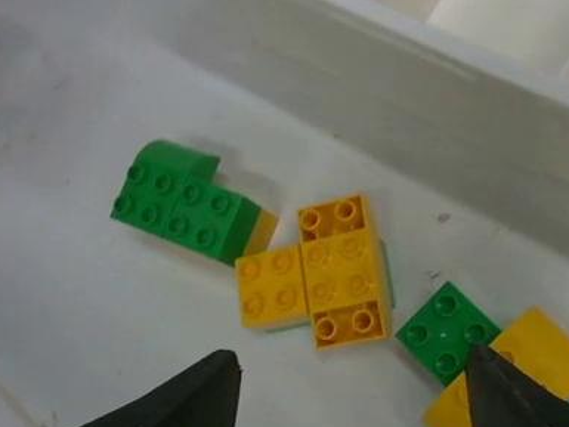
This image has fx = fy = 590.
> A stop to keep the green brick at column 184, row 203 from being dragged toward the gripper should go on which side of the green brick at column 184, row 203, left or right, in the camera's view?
Right.
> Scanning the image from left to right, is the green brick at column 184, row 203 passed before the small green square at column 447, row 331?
Yes.
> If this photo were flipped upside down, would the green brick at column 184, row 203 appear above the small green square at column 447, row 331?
No.
